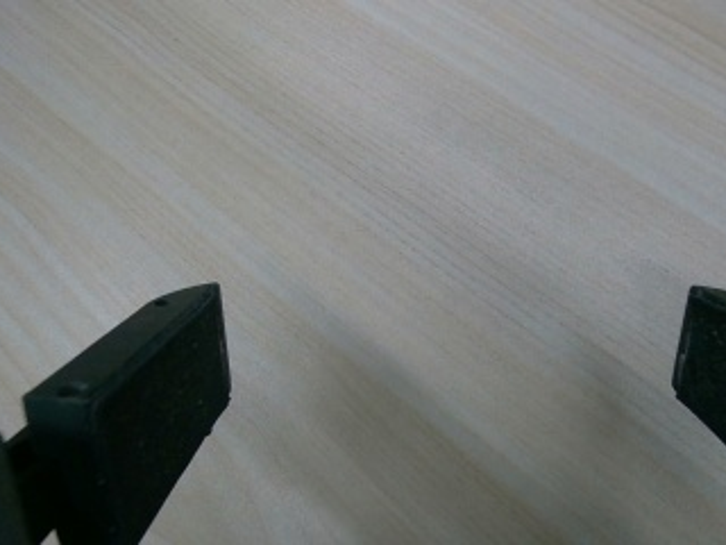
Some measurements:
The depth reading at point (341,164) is 5 inches.
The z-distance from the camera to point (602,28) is 5 inches.
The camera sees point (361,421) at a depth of 5 inches.
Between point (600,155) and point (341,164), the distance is 3 inches.
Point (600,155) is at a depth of 5 inches.
